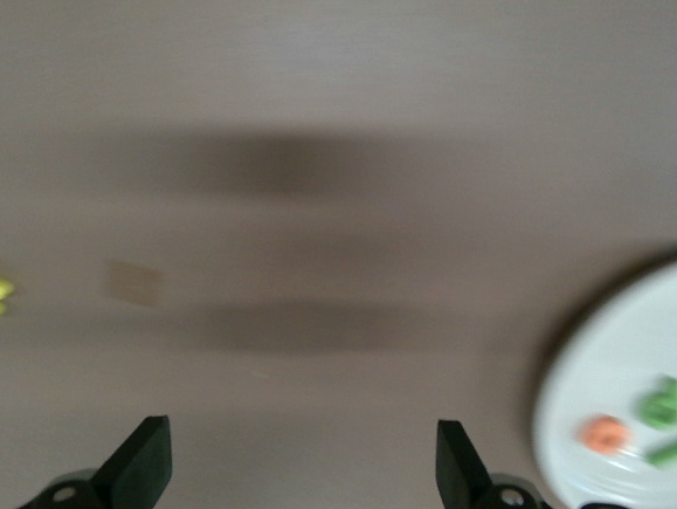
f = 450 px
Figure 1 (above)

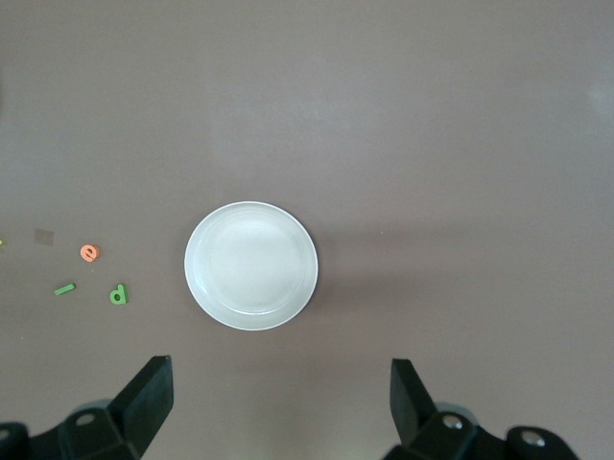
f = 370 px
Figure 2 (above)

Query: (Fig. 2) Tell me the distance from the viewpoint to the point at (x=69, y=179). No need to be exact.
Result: 564 mm
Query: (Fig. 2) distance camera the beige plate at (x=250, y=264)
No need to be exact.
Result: 571 mm
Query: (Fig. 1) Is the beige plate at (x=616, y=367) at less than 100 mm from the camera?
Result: nope
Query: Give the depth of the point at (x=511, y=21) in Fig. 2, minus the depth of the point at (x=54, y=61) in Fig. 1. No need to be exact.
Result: 292 mm
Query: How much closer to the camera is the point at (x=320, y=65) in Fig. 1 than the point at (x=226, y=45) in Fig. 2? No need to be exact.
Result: 306 mm
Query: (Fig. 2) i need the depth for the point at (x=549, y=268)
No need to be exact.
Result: 560 mm
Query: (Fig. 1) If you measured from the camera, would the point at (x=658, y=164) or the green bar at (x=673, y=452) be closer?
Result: the point at (x=658, y=164)
